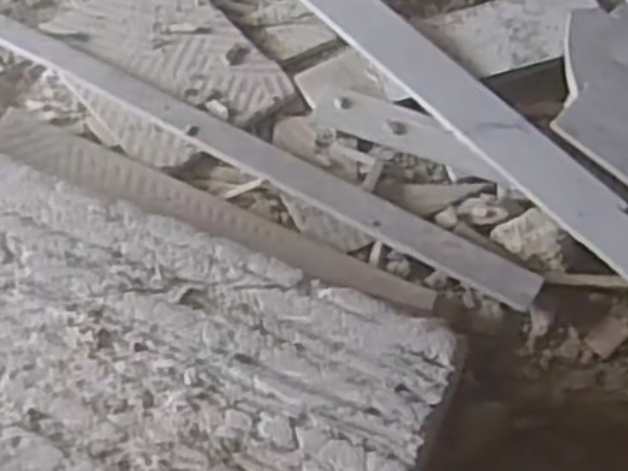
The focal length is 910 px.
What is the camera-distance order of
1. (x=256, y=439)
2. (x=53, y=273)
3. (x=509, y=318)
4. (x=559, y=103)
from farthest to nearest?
(x=559, y=103)
(x=509, y=318)
(x=53, y=273)
(x=256, y=439)

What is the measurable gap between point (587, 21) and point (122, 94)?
394 mm

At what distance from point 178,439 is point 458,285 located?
0.250m

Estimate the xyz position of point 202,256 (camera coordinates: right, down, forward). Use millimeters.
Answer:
(-71, 14, 598)

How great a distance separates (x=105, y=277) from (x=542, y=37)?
424mm

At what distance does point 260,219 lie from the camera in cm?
70.5

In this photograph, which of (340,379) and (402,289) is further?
(402,289)

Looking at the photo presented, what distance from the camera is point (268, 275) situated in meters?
0.591

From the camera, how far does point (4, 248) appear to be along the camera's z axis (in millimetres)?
606

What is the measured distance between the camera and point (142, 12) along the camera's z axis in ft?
2.679

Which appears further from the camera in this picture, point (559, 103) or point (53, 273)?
point (559, 103)

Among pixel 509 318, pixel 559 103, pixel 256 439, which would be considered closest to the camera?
pixel 256 439

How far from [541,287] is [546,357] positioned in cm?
5.1

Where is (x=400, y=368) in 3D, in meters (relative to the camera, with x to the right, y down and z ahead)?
(0.054, 0.082, 0.556)

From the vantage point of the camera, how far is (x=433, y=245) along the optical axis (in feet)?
2.232

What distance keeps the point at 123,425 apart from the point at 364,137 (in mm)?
319

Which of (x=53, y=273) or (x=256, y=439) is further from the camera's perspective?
(x=53, y=273)

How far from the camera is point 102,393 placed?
0.559 metres

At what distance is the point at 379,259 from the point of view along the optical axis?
2.286 ft

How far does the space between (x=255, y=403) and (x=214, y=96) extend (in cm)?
31.3

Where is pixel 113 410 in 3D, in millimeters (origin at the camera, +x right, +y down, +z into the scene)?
(-119, 105, 555)

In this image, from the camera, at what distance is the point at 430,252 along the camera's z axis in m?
0.680

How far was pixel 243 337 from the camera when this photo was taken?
1.877ft
